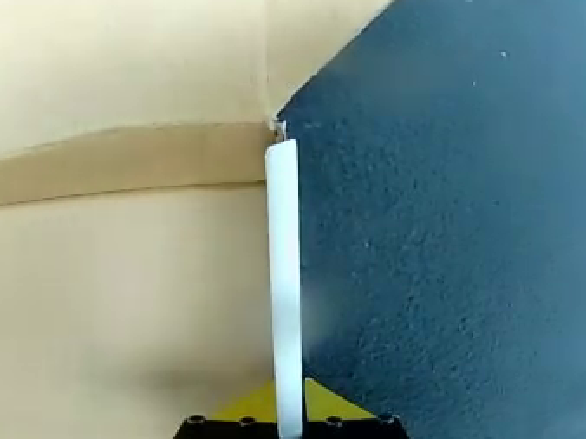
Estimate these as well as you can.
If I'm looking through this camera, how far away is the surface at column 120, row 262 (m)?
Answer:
around 0.102 m
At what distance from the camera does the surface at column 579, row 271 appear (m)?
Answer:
around 0.104 m
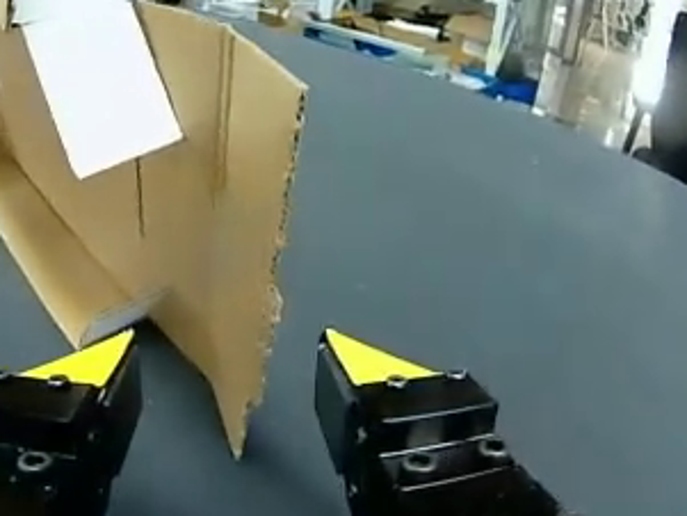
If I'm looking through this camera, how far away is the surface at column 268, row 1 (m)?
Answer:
around 2.875 m
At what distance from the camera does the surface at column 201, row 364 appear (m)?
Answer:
around 0.182 m
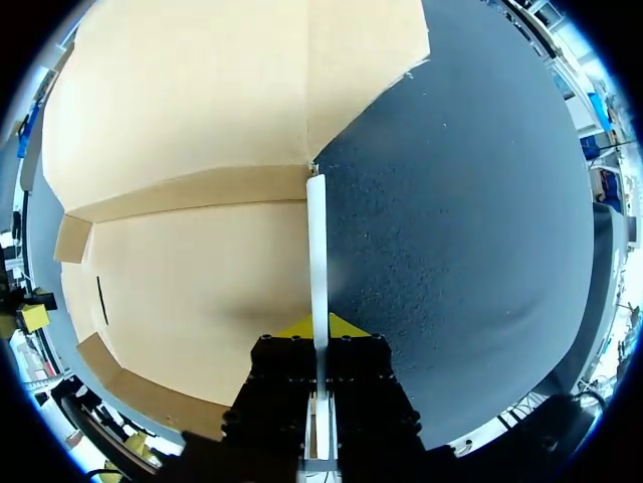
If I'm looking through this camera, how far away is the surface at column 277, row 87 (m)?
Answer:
around 0.096 m
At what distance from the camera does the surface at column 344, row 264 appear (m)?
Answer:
around 0.104 m
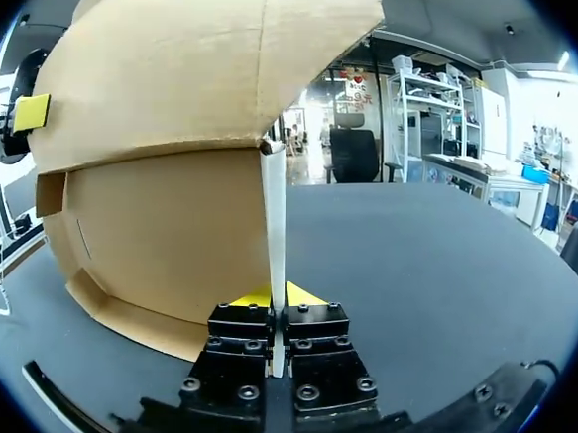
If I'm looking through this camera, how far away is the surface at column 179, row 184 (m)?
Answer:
around 0.091 m
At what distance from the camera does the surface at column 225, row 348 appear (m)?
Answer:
around 0.063 m
